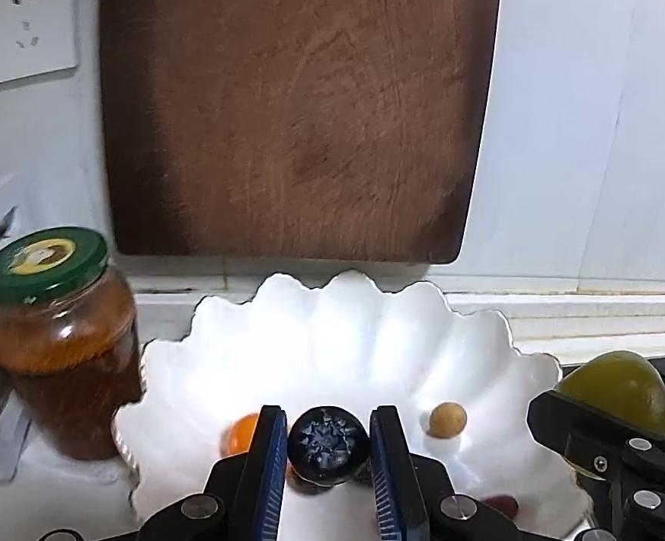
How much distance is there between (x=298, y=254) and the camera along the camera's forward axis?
1.146 feet

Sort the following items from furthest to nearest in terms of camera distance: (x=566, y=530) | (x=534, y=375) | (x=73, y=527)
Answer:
(x=534, y=375) > (x=73, y=527) > (x=566, y=530)

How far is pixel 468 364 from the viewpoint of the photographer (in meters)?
0.349

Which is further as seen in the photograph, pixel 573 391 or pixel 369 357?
pixel 369 357

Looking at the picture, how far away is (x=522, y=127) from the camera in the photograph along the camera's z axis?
34.4 centimetres

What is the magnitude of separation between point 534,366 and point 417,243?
0.412ft

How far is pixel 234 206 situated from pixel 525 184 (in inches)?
9.41

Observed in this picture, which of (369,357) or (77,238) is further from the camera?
(369,357)

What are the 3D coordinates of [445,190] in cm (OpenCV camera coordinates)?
(8.2, -5.8, 33.0)

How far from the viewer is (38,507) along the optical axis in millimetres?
239

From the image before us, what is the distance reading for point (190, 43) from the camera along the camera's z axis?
268 mm

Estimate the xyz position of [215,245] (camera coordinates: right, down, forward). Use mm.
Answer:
(-86, -19, 341)

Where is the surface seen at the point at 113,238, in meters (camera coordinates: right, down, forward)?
(-0.181, -0.028, 0.360)

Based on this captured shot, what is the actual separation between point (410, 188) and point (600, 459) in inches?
9.63

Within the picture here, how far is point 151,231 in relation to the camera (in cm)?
33.1

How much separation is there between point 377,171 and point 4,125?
0.302 metres

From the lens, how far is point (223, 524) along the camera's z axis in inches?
2.73

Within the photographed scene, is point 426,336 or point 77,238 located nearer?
point 77,238

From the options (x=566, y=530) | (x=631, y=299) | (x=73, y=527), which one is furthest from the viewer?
(x=631, y=299)

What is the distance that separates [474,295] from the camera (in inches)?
16.51

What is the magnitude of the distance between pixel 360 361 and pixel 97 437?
0.686ft

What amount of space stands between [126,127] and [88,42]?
78 millimetres

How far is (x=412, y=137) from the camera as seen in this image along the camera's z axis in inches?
12.24
